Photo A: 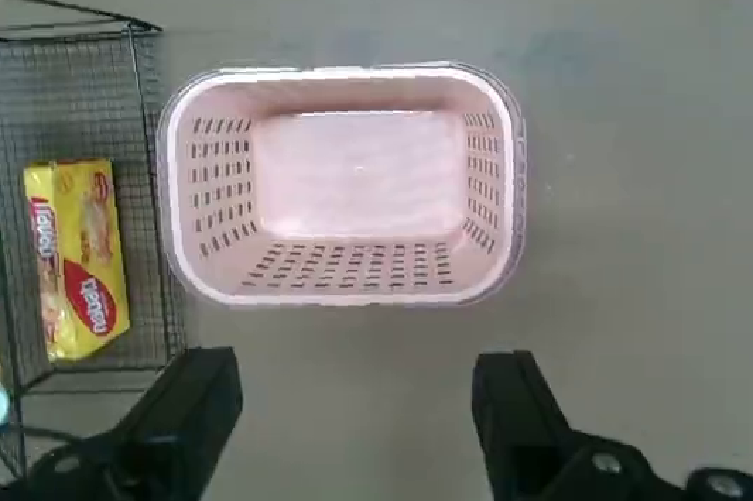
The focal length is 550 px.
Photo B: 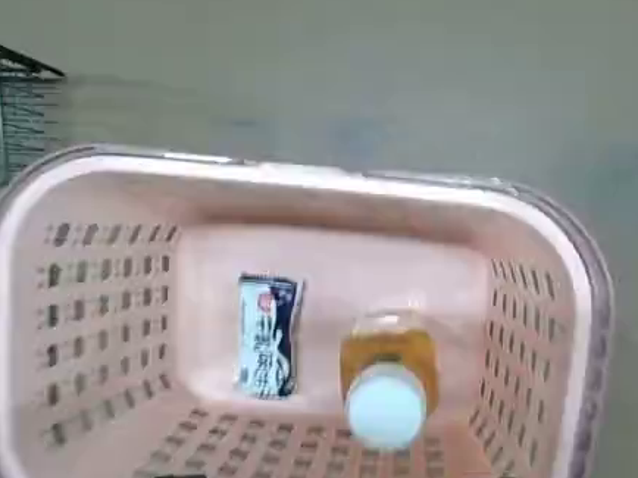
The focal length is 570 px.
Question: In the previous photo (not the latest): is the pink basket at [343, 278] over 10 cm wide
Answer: yes

